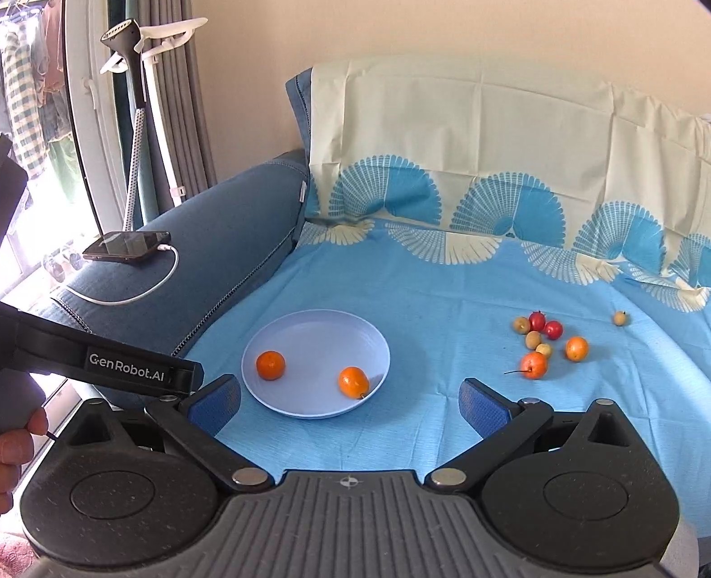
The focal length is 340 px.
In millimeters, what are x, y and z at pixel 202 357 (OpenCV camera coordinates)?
(-217, 96, 438)

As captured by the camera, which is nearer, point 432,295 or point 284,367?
point 284,367

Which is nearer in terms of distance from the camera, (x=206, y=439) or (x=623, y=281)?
(x=206, y=439)

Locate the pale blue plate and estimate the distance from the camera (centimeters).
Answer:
[318, 331], 50.4 centimeters

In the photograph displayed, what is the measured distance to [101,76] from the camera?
692 mm

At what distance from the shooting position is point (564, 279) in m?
0.599

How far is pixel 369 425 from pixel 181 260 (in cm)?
35.2

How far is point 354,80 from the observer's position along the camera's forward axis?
26.82 inches

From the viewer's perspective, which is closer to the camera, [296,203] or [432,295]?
[432,295]

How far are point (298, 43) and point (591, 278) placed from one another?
0.972 meters

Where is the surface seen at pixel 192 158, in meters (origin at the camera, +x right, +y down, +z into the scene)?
(-0.548, -0.444, 0.988)

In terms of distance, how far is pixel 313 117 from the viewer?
75.1 cm

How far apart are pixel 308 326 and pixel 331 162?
0.426 metres

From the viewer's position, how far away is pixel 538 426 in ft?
0.238

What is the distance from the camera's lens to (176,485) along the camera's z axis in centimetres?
4.8

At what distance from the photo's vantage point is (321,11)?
706 mm

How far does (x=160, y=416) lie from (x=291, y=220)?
0.709 meters

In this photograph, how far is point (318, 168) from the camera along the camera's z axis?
765mm
